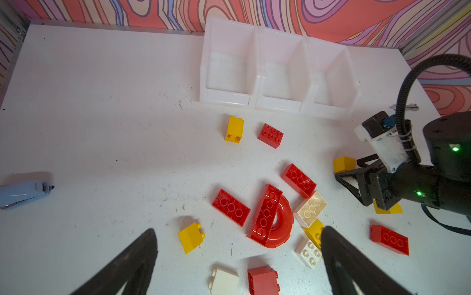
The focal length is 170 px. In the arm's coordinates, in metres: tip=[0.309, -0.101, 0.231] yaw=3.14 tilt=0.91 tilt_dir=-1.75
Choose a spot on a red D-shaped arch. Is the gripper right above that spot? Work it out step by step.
Red D-shaped arch: pixel (270, 217)
Going straight down, the gripper lands at: (209, 229)
Gap right in the image ≈ 0.108 m
Gap up in the image ≈ 0.018 m
Image right, in the arm's axes = (cos(yaw), sin(yaw)) = (cos(3.14), sin(3.14)) = (-1.000, 0.002)
Image up, in the arm's axes = (-sin(yaw), cos(yaw)) = (-0.002, -1.000)
Move = gap right * image right + gap up * image up = 0.108 * (-1.000, 0.002) + 0.018 * (-0.002, -1.000) = (-0.108, -0.018) m
New position = tip + move = (0.309, -0.101) + (-0.108, -0.018) = (0.201, -0.119) m
Length of the move = sqrt((-0.108)^2 + (-0.018)^2) = 0.109 m
Lined up (within 0.02 m)? 0.109 >= 0.02, so no
